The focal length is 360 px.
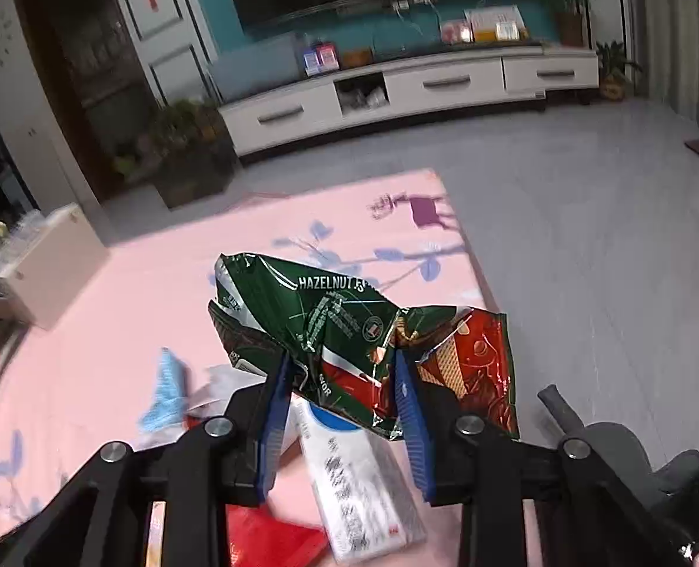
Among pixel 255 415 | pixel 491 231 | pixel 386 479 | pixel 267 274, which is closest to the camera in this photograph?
pixel 255 415

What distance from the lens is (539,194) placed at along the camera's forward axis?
1077 millimetres

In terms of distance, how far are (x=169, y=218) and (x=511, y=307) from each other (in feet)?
5.536

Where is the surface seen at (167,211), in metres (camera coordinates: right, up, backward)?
(-1.018, 0.395, -1.816)

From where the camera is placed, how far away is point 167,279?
1.426 feet

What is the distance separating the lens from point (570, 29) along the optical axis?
137.9 cm

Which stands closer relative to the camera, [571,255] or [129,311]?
[129,311]

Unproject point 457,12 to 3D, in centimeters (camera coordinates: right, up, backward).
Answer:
(58.8, 145.3, -148.2)

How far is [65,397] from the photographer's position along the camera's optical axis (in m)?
0.313

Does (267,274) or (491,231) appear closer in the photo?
(267,274)

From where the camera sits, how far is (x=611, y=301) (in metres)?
0.702

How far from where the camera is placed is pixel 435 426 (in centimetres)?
7.9

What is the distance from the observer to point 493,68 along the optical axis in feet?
4.788

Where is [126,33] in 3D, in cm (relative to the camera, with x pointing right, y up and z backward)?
(-140.5, 155.2, -153.8)

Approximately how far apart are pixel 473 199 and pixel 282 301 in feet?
3.768

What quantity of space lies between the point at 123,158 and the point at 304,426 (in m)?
3.362

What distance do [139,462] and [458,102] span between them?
6.198ft

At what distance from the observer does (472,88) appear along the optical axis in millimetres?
1535

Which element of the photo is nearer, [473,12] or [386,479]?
[386,479]

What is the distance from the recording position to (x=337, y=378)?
11.2 centimetres

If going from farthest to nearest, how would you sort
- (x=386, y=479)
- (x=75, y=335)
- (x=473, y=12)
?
(x=473, y=12)
(x=75, y=335)
(x=386, y=479)

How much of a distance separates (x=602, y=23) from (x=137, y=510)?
2629 mm

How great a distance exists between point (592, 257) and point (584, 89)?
55.60 inches
